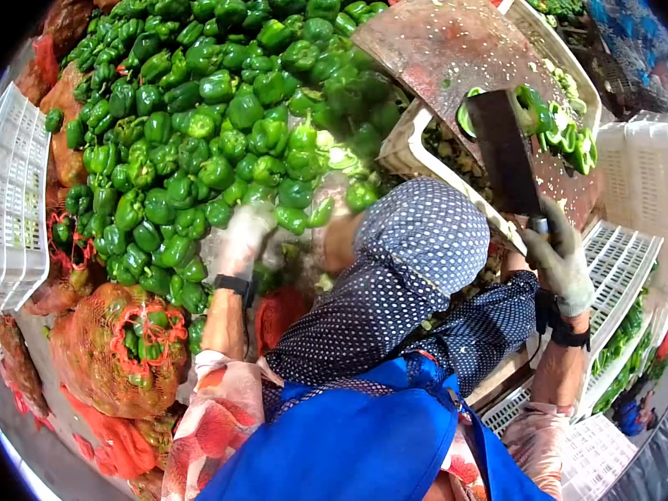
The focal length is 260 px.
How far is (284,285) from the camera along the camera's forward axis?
63.9 cm

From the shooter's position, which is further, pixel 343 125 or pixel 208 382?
pixel 343 125

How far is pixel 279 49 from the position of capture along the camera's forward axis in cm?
47.7

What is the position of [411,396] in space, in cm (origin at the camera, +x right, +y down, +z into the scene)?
(6.8, 13.2, 19.7)

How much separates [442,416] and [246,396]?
19.3 cm

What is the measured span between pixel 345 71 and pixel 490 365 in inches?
27.18

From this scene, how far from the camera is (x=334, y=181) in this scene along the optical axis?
571 millimetres

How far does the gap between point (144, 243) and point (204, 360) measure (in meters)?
0.36

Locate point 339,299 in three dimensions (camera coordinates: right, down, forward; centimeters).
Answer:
(0.6, 5.7, 29.3)

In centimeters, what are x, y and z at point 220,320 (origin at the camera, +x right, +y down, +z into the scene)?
(-17.0, 10.3, 34.6)

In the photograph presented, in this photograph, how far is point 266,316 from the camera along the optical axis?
0.66 m

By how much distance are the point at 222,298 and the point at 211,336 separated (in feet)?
0.20

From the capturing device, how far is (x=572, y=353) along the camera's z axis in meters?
0.19

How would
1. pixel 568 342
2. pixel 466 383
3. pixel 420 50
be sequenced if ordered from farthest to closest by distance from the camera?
1. pixel 466 383
2. pixel 420 50
3. pixel 568 342

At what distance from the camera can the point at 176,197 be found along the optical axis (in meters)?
0.47

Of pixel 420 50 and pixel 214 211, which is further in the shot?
pixel 214 211

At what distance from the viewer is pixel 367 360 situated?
28.6 cm

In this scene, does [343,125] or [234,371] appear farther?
[343,125]

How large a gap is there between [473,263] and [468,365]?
0.30 m

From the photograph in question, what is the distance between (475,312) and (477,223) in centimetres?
33.5

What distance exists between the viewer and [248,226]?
1.341 ft

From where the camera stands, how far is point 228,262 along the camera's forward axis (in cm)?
38.1

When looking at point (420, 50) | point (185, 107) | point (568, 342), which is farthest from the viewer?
point (185, 107)
